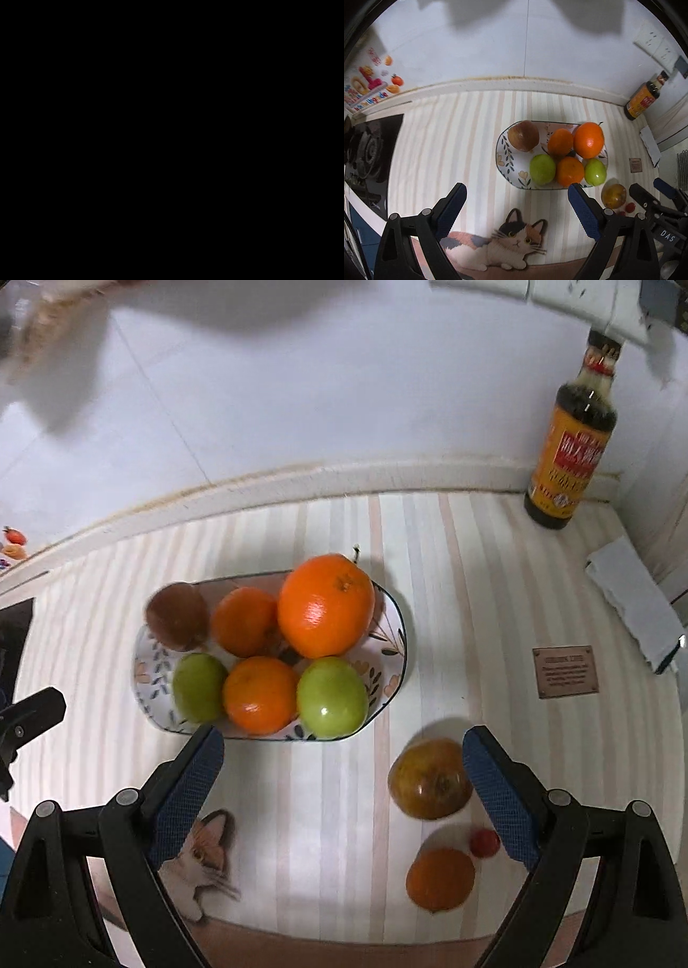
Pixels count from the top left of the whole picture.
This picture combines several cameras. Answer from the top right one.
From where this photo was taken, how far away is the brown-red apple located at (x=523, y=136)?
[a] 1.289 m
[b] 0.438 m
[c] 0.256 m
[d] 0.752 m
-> [c] 0.256 m
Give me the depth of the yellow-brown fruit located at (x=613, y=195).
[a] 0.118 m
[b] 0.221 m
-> [b] 0.221 m
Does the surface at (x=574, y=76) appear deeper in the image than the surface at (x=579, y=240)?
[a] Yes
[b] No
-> [a] Yes
